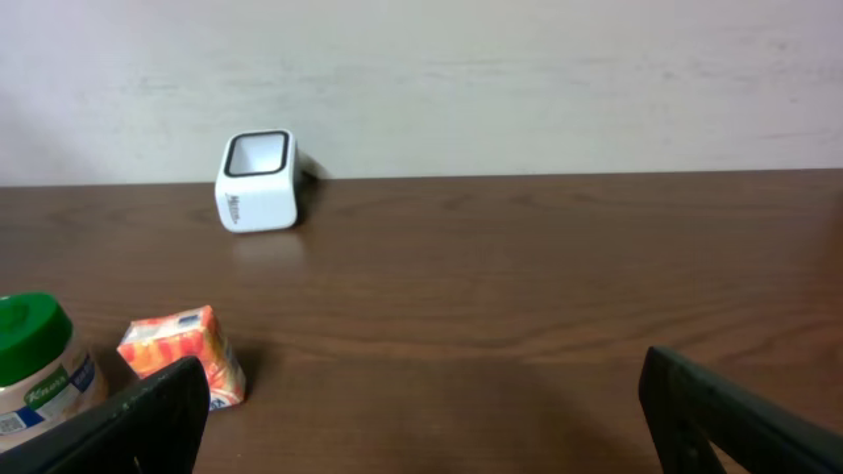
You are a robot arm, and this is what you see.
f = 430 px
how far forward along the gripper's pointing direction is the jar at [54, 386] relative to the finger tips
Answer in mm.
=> 125 millimeters
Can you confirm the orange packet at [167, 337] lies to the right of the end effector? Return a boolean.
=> false
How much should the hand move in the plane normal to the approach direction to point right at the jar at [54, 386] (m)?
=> left 0.225 meters; down 0.122 meters
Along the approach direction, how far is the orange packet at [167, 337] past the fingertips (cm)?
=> 13.3 centimeters
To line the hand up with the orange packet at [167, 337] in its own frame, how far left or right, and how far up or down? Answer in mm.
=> left 150 millimeters; down 90 millimeters
